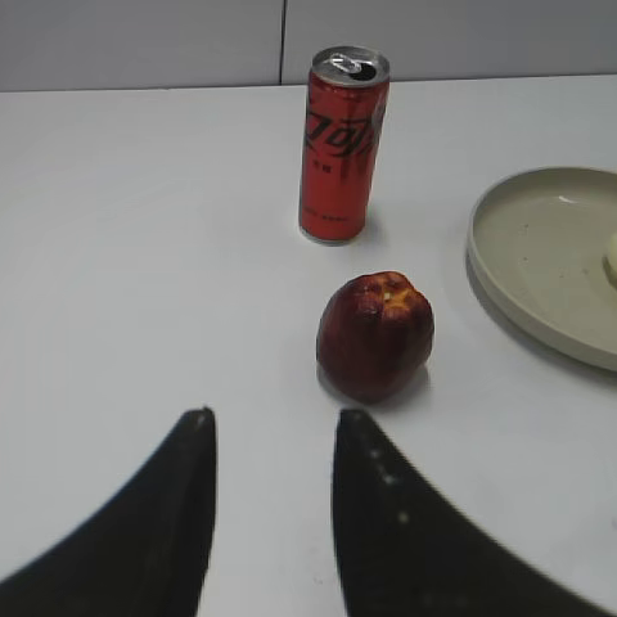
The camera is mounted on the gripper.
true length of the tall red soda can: 139 millimetres
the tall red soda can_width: 51 millimetres
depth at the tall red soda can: 429 millimetres
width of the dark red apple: 73 millimetres
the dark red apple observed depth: 341 millimetres
